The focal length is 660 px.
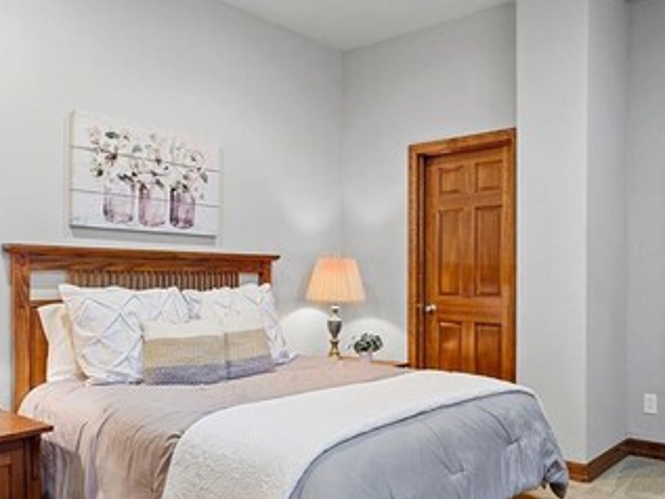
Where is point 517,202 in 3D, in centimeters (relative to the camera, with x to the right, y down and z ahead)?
(114, -29, 397)

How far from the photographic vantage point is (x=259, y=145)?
461 cm

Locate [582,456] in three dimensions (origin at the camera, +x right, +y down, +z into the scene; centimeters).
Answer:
(140, 116, 352)

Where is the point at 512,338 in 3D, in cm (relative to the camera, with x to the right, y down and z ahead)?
(117, 57, 413)

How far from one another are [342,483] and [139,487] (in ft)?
2.78

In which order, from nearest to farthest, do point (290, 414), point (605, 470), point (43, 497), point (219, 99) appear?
point (290, 414)
point (43, 497)
point (605, 470)
point (219, 99)

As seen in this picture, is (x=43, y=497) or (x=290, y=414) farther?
(x=43, y=497)

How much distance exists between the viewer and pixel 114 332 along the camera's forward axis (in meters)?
3.19

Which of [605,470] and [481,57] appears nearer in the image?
[605,470]

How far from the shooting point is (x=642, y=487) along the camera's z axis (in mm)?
3331

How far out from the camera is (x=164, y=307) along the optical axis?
135 inches

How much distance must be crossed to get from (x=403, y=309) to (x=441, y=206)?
791 mm

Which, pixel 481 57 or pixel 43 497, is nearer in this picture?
pixel 43 497

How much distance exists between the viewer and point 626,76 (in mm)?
4085

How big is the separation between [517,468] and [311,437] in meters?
1.12

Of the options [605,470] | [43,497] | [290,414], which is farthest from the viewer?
[605,470]

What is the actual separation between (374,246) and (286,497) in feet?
10.7

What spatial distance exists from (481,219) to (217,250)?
5.71 ft

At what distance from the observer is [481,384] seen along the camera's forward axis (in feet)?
9.47

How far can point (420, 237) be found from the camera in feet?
15.6

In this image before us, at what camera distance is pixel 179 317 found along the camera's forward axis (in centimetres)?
349

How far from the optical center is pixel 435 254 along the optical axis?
185 inches

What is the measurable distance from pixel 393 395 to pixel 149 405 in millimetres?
941
